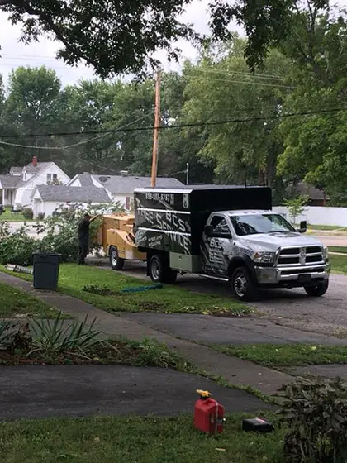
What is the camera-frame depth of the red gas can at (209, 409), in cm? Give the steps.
Edge pixels: (208, 391), (208, 434)
True span across the line of sight ≈ 33.9 cm
Apparent span = 434 − 391 = 43 px
Focal length ≈ 610 px
Distance from the camera = focal length × true span / apparent span = 610 × 33.9 / 43 = 480.9 cm
